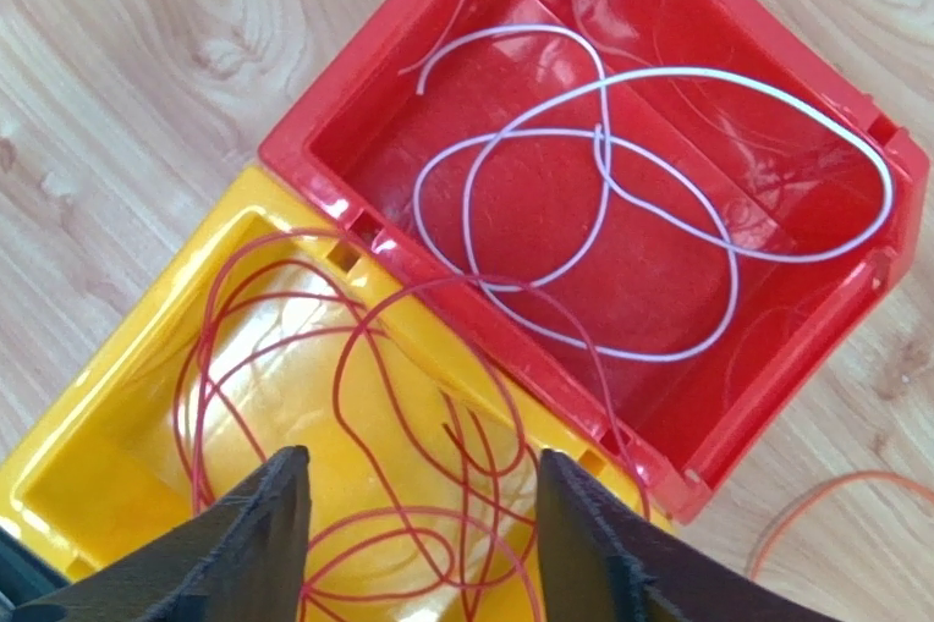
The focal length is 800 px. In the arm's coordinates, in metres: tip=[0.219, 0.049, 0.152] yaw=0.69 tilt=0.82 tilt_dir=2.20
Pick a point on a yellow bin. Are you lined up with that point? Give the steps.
Yellow bin: pixel (75, 475)
Going straight down, the gripper lands at: (398, 402)
Gap right in the image ≈ -0.096 m
Gap up in the image ≈ -0.018 m
Image right, in the arm's axes = (cos(yaw), sin(yaw)) = (cos(0.69), sin(0.69)) = (0.771, 0.637)
Image up, in the arm's axes = (-sin(yaw), cos(yaw)) = (-0.637, 0.771)
Move = gap right × image right + gap up × image up = -0.096 × (0.771, 0.637) + (-0.018) × (-0.637, 0.771) = (-0.063, -0.075) m
Goal = tip + move = (0.219, 0.049) + (-0.063, -0.075) = (0.156, -0.026) m
Length of the move = √((-0.063)² + (-0.075)²) = 0.098 m
Lined up (within 0.02 m)? 0.098 ≥ 0.02, so no
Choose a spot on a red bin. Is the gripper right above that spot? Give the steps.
Red bin: pixel (808, 91)
Going straight down, the gripper lands at: (398, 402)
Gap right in the image ≈ 0.108 m
Gap up in the image ≈ 0.093 m
Image right, in the arm's axes = (cos(yaw), sin(yaw)) = (cos(0.69), sin(0.69)) = (0.771, 0.637)
Image up, in the arm's axes = (-sin(yaw), cos(yaw)) = (-0.637, 0.771)
Move = gap right × image right + gap up × image up = 0.108 × (0.771, 0.637) + 0.093 × (-0.637, 0.771) = (0.024, 0.140) m
Goal = tip + move = (0.219, 0.049) + (0.024, 0.140) = (0.243, 0.189) m
Length of the move = √(0.024² + 0.140²) = 0.142 m
Lined up (within 0.02 m)? 0.142 ≥ 0.02, so no
